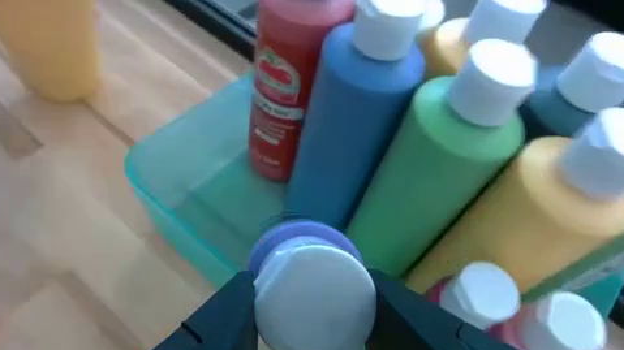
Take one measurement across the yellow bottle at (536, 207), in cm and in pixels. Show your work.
Physical size ≈ 4.8 cm
Opposite edges: (511, 165), (569, 263)
Size in pixels = √((569 − 511)² + (263 − 165)²) = 114 px
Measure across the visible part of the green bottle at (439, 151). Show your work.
Physical size ≈ 4.8 cm
Opposite edges: (403, 118), (481, 189)
Size in pixels = √((481 − 403)² + (189 − 118)²) = 105 px
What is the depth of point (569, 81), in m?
0.18
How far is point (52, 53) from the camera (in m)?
0.29
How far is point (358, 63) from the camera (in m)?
0.18
